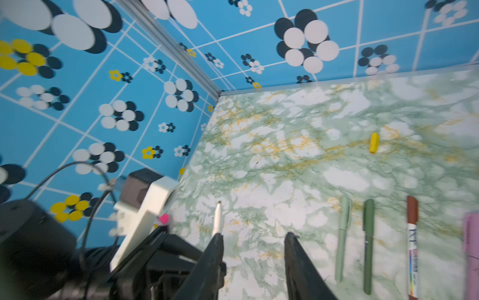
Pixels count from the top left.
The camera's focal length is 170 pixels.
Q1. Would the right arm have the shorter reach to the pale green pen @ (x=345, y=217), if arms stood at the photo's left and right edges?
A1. yes

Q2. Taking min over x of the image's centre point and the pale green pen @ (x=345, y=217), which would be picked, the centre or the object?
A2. the centre

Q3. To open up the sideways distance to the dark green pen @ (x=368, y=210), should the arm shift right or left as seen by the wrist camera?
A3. left

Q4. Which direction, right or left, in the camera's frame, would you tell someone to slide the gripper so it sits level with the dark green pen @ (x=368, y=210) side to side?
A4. right

